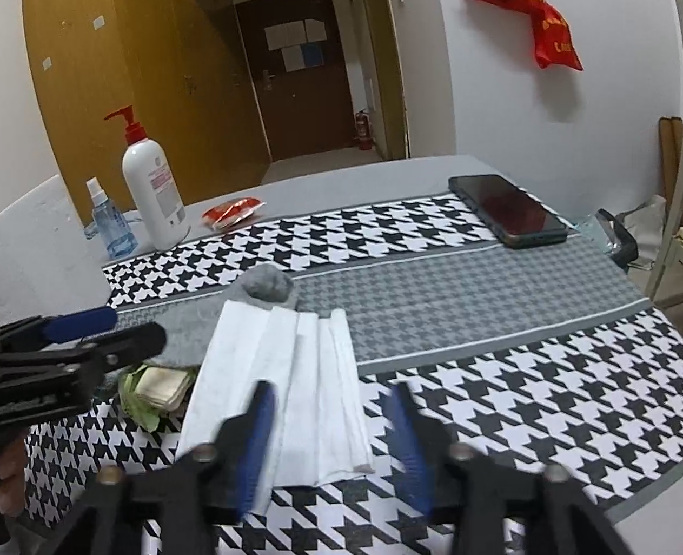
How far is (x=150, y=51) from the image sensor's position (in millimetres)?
1154

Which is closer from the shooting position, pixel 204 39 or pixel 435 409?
pixel 435 409

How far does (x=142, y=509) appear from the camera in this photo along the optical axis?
0.056 m

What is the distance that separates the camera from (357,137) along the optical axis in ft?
11.544

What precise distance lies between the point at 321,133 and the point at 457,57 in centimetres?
284.1

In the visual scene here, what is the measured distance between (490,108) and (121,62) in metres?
1.556

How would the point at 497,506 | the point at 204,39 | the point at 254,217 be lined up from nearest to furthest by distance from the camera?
the point at 497,506
the point at 254,217
the point at 204,39

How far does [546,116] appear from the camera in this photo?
1.106m

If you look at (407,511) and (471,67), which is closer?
(407,511)

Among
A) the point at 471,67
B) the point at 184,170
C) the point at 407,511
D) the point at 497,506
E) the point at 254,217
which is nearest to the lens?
the point at 497,506

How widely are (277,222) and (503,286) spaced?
0.264 meters

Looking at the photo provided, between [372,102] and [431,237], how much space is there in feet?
10.388

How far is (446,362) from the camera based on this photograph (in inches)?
7.35

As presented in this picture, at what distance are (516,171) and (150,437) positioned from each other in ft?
4.990

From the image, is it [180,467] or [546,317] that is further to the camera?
[546,317]

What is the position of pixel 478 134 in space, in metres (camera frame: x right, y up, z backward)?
(0.554, 0.586, -1.178)

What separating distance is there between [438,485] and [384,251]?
0.244 metres

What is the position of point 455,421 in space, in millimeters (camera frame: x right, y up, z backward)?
(60, -74, -154)

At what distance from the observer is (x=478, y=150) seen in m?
1.214

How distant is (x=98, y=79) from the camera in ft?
3.220

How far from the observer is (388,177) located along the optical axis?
45.7 centimetres

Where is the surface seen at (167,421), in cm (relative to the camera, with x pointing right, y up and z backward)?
(-11.1, -9.1, -17.6)

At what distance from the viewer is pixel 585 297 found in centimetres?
20.6
